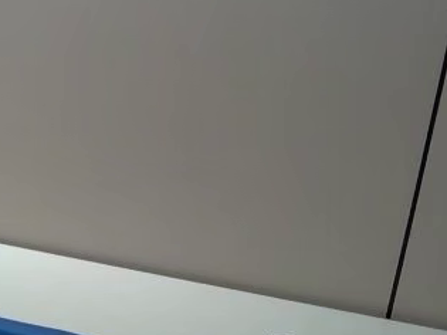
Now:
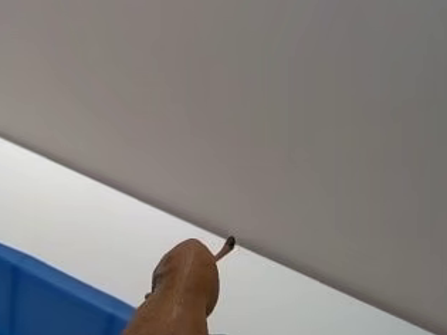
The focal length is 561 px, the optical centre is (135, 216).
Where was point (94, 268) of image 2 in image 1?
[42, 323]
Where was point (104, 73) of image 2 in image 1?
[19, 152]
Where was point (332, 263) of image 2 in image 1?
[253, 273]
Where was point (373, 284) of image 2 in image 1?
[292, 283]
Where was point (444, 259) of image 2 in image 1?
[341, 245]
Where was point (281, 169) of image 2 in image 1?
[189, 201]
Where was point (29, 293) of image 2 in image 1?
out of view
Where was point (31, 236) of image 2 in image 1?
out of view
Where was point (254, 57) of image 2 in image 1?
[143, 112]
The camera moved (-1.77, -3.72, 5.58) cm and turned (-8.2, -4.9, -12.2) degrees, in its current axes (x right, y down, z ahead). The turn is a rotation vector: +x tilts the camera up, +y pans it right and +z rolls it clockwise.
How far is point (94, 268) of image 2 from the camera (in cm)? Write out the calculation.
Same point in image 1: (42, 323)
Lens distortion: small
Corrected for the turn = (42, 323) rotated by (8.2, 4.9, 12.2) degrees = (80, 225)
Disparity in y = 225 - 268 = -43 px
Pixels from centre = 225 - 216 = 9 px
Depth = (focal length · move down - pixels from centre · move ahead) / disparity = (561 · (-3.72) - 9 · 5.58) / (-43) = (-2086.92 - 50.22) / (-43) = -2137.14 / (-43) = 49.7 cm
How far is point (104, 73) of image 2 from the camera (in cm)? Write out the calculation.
Same point in image 1: (19, 152)
Lens distortion: small
Corrected for the turn = (19, 152) rotated by (8.2, 4.9, 12.2) degrees = (90, 52)
Disparity in y = 52 - 73 = -21 px
Pixels from centre = 52 - 216 = -164 px
Depth = (focal length · move down - pixels from centre · move ahead) / disparity = (561 · (-3.72) - (-164) · 5.58) / (-21) = (-2086.92 - (-915.12)) / (-21) = -1171.8 / (-21) = 55.8 cm
